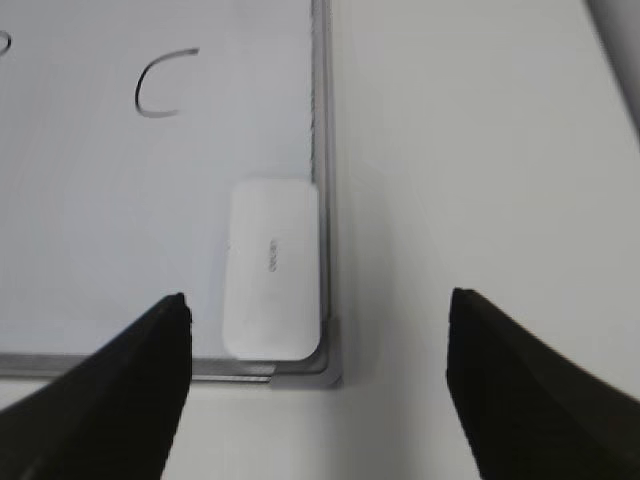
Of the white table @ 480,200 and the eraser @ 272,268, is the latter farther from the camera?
no
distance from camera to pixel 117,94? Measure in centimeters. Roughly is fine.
roughly 42 cm
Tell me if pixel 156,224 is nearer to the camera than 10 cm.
no
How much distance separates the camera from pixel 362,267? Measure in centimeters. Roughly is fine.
roughly 36 cm
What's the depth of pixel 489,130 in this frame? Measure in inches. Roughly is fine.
roughly 17 in
